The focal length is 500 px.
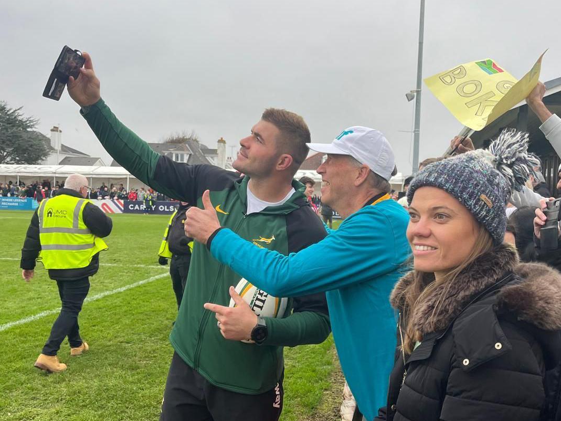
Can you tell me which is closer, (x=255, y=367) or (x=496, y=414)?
(x=496, y=414)

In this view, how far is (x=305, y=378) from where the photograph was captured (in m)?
5.22

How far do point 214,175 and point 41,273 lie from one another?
949 cm

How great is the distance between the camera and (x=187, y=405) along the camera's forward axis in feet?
8.17

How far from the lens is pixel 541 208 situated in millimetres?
2652

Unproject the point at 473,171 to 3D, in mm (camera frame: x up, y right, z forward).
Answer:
(122, 612, 1559)

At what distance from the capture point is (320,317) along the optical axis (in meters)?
2.47

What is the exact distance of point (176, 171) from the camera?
2896 millimetres

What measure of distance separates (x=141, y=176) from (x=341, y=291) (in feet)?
4.33

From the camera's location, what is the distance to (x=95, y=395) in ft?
15.8

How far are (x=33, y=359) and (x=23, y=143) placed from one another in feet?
187

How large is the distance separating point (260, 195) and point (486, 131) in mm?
10880

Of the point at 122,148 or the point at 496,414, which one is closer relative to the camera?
the point at 496,414

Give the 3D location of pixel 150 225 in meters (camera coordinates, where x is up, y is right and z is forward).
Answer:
(-0.74, -6.09, 24.29)

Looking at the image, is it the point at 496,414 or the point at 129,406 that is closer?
the point at 496,414

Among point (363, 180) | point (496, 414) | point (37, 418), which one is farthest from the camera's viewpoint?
point (37, 418)

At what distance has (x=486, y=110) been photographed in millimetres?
2713

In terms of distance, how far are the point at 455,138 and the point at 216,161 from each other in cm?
6347

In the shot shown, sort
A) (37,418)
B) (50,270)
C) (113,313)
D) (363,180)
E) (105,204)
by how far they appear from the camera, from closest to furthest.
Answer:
1. (363,180)
2. (37,418)
3. (50,270)
4. (113,313)
5. (105,204)

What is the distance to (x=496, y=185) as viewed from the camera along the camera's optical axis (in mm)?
1572

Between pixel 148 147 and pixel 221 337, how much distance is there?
1.08 m

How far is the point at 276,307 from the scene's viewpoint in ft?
8.23

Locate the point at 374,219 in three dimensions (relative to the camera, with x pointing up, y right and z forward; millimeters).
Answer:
(-35, 381, 2006)
